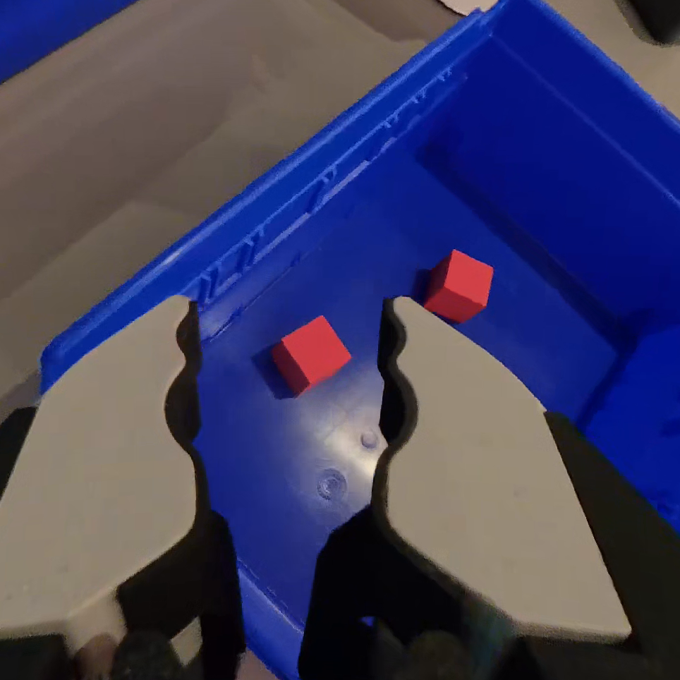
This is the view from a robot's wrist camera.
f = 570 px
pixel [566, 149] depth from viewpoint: 32 centimetres
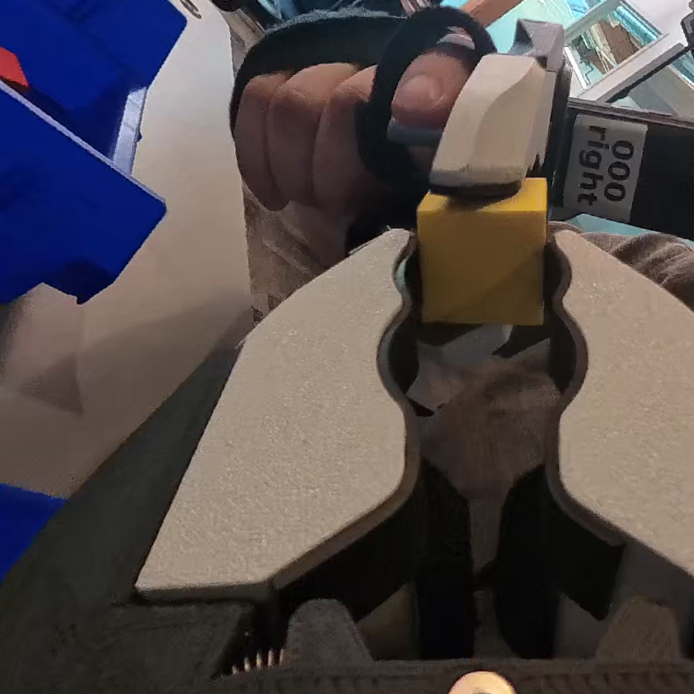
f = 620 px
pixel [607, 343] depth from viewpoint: 9 centimetres
